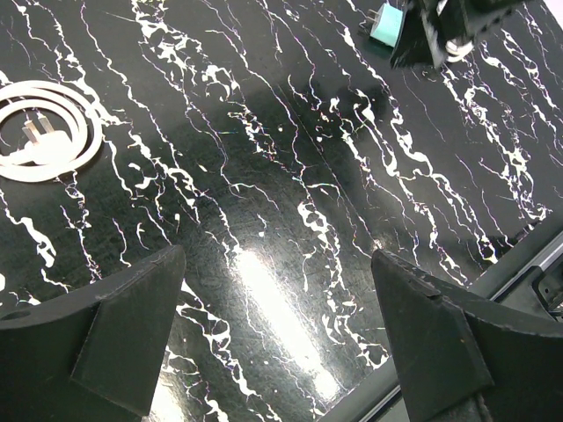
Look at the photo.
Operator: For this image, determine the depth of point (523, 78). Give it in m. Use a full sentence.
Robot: The distance between the lens and point (523, 78) is 0.526 m.
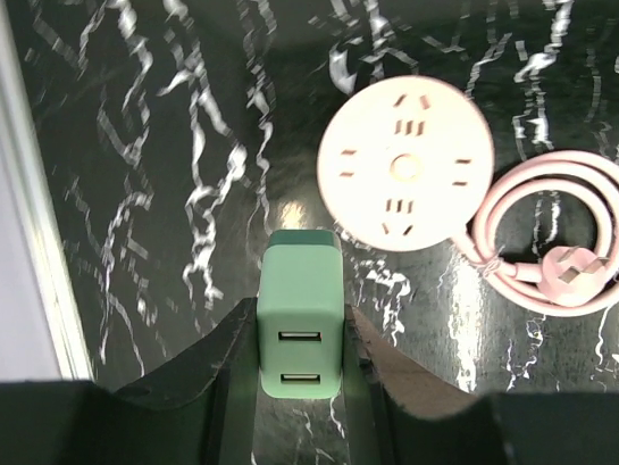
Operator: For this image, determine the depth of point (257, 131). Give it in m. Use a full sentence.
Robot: The distance between the lens and point (257, 131) is 0.292 m.
